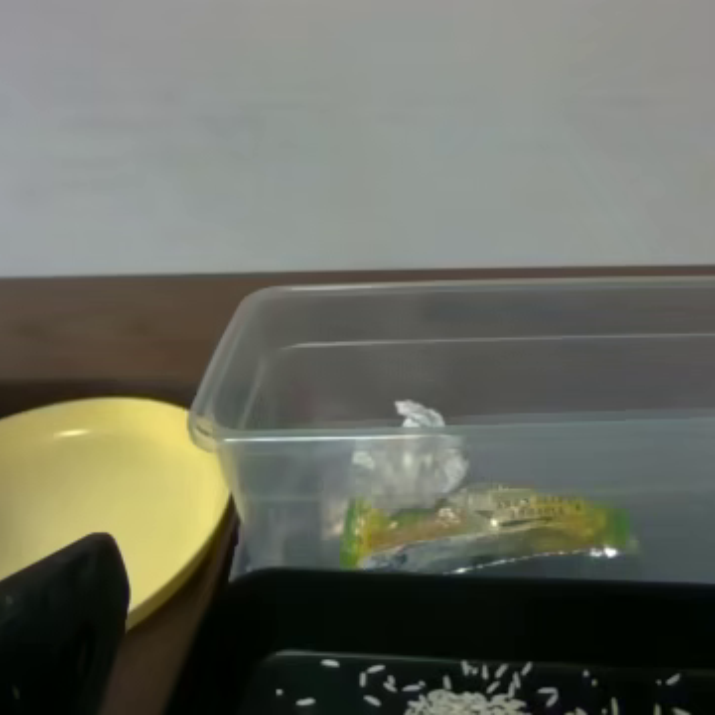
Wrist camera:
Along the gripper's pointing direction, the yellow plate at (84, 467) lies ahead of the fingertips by 23 cm.
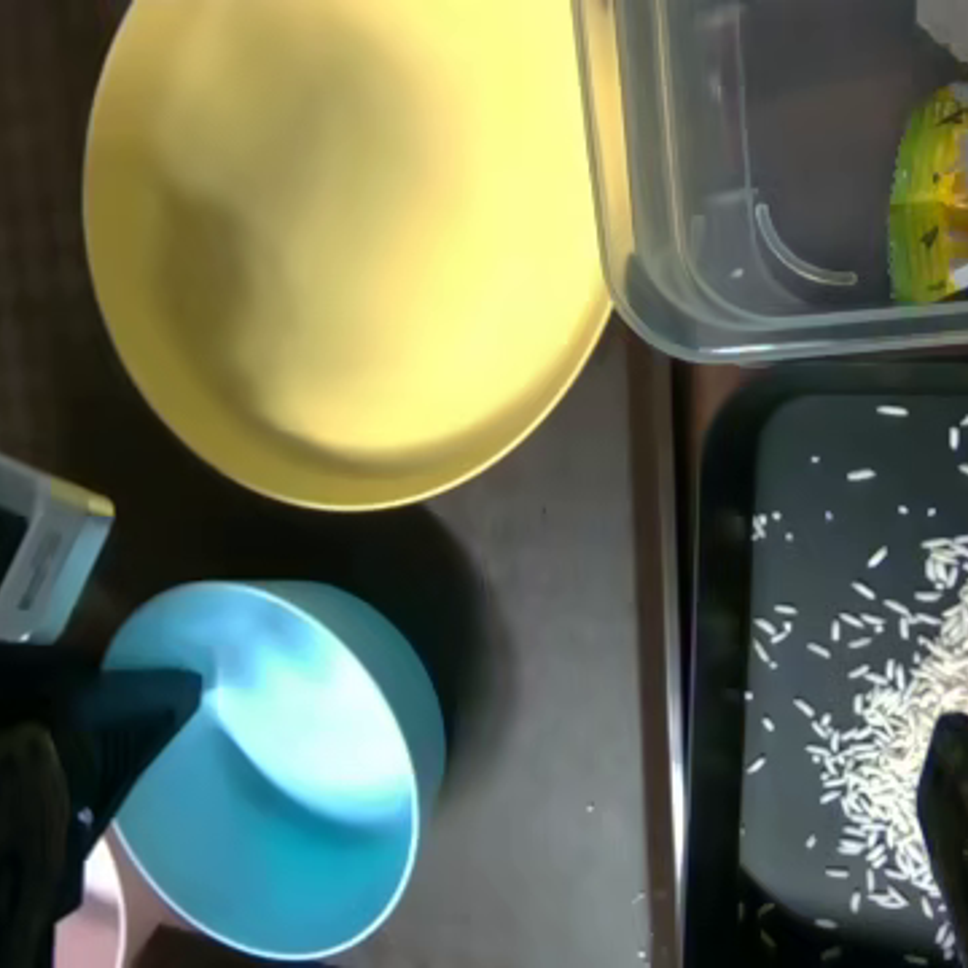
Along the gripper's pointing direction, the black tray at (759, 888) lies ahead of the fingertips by 11 cm.
